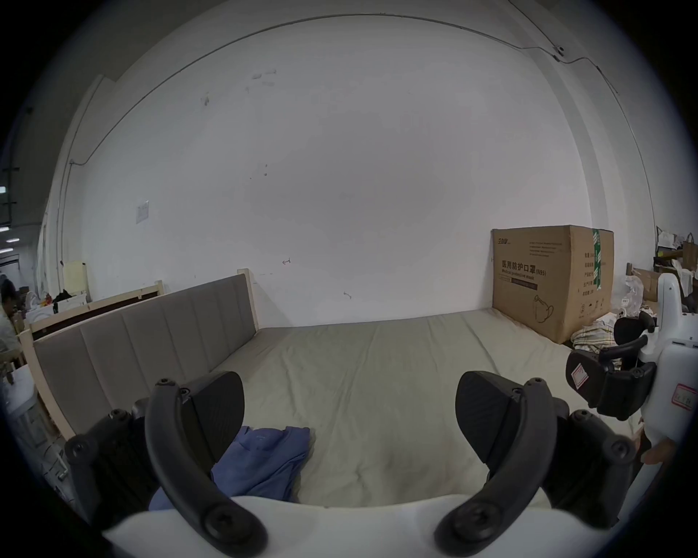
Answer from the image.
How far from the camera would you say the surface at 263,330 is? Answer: 1.150 meters
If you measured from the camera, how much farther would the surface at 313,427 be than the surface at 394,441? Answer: 0.062 meters
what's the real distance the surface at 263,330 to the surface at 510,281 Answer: 1.465 meters
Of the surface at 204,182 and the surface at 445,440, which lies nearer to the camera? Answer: the surface at 445,440
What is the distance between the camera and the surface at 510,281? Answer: 0.938 meters
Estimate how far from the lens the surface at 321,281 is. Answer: 1.153 meters
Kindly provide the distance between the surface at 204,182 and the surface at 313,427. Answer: 1.512 meters
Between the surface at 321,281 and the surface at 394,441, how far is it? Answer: 0.900 meters
